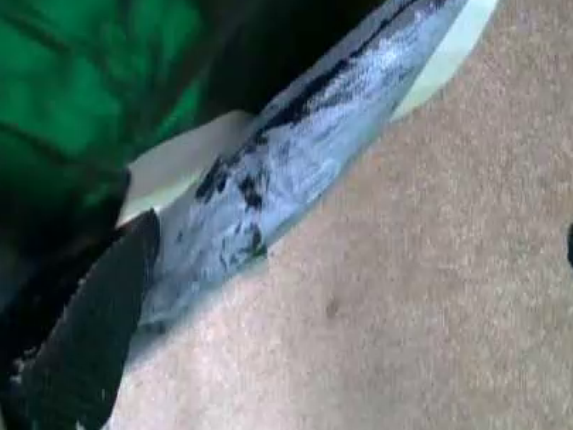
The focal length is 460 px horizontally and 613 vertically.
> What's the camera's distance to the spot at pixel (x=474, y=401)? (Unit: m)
0.349 m
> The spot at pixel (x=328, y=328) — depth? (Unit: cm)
44.6 cm
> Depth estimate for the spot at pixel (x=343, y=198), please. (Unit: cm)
46.5 cm
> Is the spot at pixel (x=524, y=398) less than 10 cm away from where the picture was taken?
no
